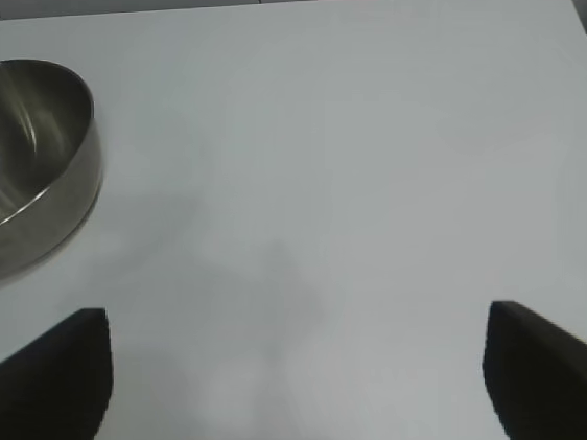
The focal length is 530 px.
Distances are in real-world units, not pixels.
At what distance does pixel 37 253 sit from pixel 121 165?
123 millimetres

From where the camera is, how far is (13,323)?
0.397 meters

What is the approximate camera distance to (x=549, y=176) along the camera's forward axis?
17.37 inches

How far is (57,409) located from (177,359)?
0.278 metres

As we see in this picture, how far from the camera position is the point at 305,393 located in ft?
1.132

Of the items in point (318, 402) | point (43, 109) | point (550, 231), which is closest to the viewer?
point (318, 402)

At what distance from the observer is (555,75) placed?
51.7 centimetres

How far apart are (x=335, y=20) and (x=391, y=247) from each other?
1.065ft

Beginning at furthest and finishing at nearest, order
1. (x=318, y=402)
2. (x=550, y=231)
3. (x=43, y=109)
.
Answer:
(x=43, y=109) > (x=550, y=231) > (x=318, y=402)

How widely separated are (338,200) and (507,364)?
1.102 ft

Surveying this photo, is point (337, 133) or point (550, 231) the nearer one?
point (550, 231)

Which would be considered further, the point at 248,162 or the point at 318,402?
the point at 248,162

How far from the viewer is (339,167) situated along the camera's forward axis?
1.536ft

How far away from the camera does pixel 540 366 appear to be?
0.327ft

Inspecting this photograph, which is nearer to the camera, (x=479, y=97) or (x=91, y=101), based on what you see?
(x=91, y=101)

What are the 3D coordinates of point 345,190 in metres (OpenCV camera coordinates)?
(0.044, -0.025, 0.451)

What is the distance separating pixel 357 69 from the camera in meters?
0.554

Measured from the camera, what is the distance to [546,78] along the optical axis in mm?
516

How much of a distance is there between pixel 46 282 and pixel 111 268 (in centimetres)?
5.0

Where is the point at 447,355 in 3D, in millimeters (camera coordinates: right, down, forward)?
(100, 88, 354)

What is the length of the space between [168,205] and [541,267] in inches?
11.67

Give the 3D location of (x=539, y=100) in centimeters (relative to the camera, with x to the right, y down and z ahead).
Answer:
(22.7, -11.0, 49.8)

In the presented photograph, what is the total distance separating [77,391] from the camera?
0.105 meters
